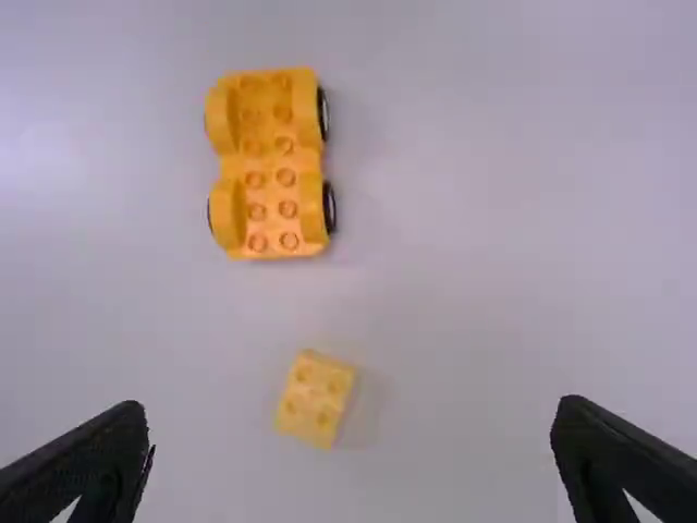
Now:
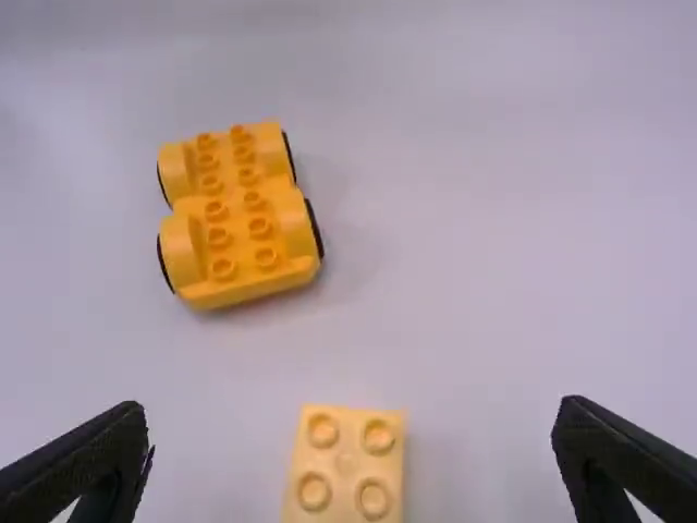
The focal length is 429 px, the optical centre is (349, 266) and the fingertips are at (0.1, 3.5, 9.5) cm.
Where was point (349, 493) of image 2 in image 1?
[313, 409]
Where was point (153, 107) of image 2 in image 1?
out of view
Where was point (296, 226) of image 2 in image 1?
[312, 216]
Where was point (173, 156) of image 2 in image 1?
[218, 108]
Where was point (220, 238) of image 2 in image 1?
[256, 211]
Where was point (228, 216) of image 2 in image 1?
[263, 187]
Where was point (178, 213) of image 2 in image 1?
[222, 175]
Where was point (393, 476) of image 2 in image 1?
[338, 405]
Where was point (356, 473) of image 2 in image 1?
[319, 400]
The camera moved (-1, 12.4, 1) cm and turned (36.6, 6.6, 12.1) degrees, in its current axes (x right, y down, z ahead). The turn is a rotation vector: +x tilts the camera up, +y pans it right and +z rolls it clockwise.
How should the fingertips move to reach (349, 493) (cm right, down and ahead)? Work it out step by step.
Match in image 1: (313, 409)
Lens distortion: small
With the camera's turn undone = (313, 409) rotated by (-36.6, -6.6, -12.1) degrees = (315, 903)
Shift in y = 903 - 493 = 410 px
Pixels from centre = 903 - 266 = 637 px
Depth = (focal length * move down - pixels from centre * move ahead) / shift = (429 * 12.4 - 637 * 1) / 410 = (5319.6 - 637) / 410 = 4682.6 / 410 = 11.4 cm
Right of the camera = (x - centre x) * depth / focal length = (349 - 349) * 11.4 / 429 = 0.0 cm
Down from the camera = (y - centre y) * depth / focal length = (493 - 266) * 11.4 / 429 = 6.0 cm
Offset = (right, down, depth) - fingertips = (0.0, 6.0, 11.4) - (0.1, 3.5, 9.5) = (-0.1, 2.5, 1.9) cm
Between the fingers? no
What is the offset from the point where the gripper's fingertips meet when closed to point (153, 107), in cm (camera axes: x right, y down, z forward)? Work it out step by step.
Match in image 1: out of view, so can't triangulate
Depth ≈ 26.9 cm
Right of the camera ≈ -12.5 cm
Down from the camera ≈ -10.1 cm
Offset = (right, down, depth) - fingertips = (-12.5, -10.1, 26.9) - (0.1, 3.5, 9.5) = (-12.6, -13.6, 17.4) cm
Between the fingers? no
